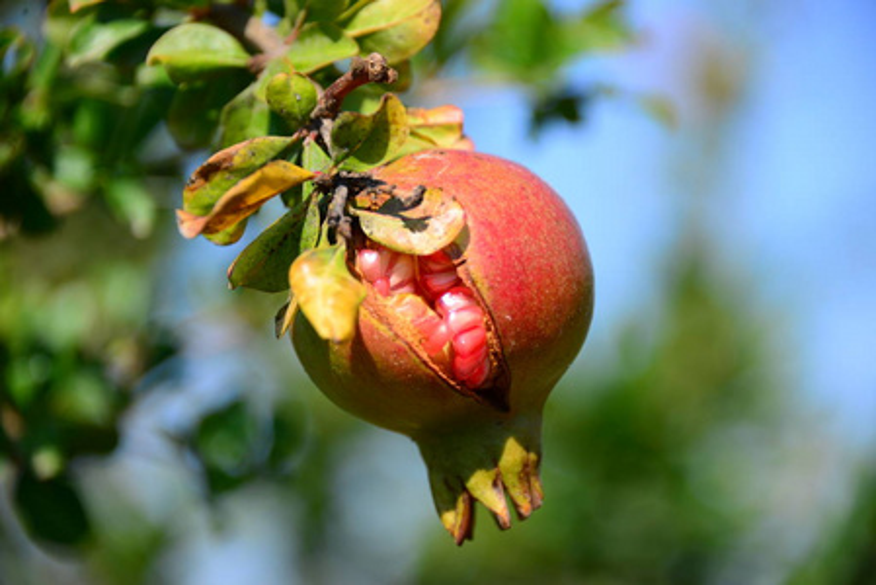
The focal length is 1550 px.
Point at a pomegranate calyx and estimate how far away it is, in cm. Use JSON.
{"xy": [484, 472], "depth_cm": 39.5}
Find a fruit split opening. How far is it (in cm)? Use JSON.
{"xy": [439, 311], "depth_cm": 36.6}
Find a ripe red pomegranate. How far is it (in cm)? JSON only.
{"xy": [465, 334], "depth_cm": 36.4}
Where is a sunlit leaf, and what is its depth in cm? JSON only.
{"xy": [244, 197], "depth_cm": 35.1}
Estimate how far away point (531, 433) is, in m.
0.401
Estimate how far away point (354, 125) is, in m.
0.369
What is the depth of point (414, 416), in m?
0.382
